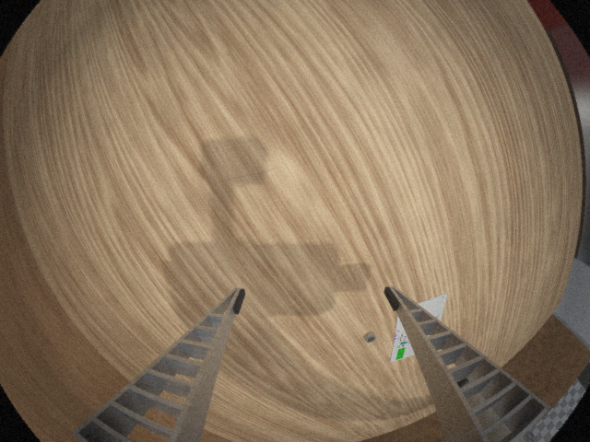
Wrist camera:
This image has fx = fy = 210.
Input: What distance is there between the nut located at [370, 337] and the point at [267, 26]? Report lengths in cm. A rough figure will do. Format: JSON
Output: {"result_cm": 26}
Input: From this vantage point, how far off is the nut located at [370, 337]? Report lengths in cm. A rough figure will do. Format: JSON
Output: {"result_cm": 16}
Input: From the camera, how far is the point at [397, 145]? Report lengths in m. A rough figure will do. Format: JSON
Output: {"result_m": 0.12}
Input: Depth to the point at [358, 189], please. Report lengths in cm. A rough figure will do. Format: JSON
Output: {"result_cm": 13}
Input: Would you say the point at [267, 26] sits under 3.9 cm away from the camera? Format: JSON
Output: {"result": false}
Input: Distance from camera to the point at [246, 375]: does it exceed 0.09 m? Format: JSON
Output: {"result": true}
